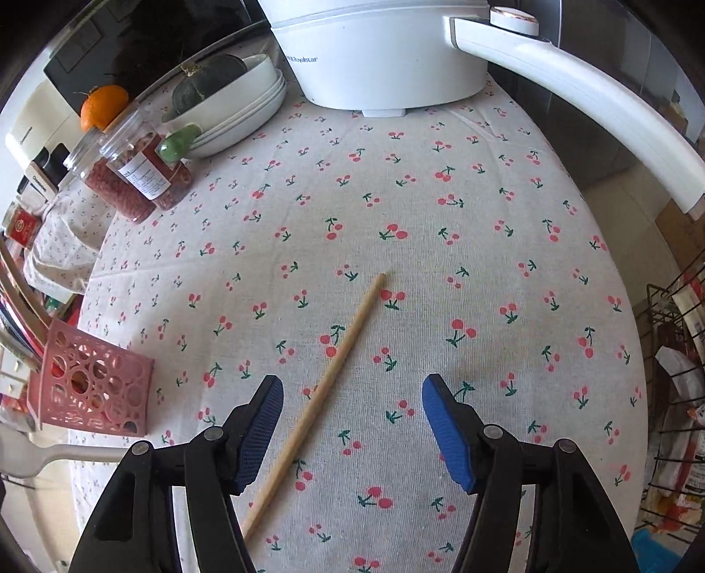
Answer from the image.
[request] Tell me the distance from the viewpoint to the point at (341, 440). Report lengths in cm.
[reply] 13
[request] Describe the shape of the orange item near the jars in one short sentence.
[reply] It is round, roughly like a ball.
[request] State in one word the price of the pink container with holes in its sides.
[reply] Unknown
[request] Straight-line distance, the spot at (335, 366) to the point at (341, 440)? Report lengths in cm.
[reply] 4
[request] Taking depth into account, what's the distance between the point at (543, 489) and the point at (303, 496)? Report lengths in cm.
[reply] 12
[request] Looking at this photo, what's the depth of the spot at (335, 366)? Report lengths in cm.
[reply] 14
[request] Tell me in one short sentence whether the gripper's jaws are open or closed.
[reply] The gripper's jaws are open.
